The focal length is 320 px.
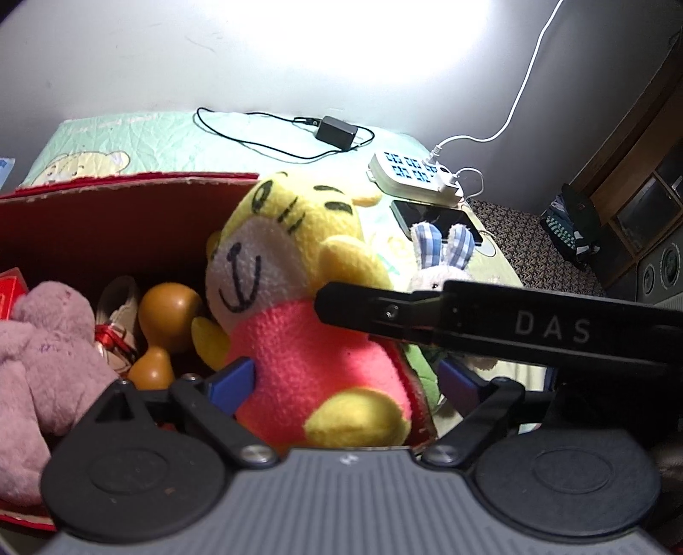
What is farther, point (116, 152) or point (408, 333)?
point (116, 152)

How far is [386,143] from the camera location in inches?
23.54

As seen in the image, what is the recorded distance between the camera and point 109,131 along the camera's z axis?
343 millimetres

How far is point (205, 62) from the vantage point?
0.383 m

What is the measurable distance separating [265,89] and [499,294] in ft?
1.847

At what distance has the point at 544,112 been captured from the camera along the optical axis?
0.720m

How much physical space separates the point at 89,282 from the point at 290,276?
0.190 meters

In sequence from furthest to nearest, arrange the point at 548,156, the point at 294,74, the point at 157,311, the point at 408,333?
the point at 548,156
the point at 294,74
the point at 157,311
the point at 408,333

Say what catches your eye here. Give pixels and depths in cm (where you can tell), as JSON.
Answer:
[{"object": "yellow tiger plush", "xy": [307, 299], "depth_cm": 14.1}, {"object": "wooden gourd", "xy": [166, 316], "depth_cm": 19.5}, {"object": "pink plush", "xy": [42, 354]}, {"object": "red cardboard box", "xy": [128, 182], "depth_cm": 15.6}]

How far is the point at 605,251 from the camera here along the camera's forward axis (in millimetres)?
1101

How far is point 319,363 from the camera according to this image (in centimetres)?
13.0

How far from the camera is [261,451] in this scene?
0.061 metres

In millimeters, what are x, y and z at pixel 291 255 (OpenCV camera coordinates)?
(-27, -13, 142)

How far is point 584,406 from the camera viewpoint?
69 millimetres

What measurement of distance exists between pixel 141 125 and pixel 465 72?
2.141 feet

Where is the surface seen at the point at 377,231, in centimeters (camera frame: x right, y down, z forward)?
(3.4, -7.0, 42.3)

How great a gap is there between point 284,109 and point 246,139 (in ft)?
0.437

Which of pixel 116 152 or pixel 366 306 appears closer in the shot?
pixel 366 306
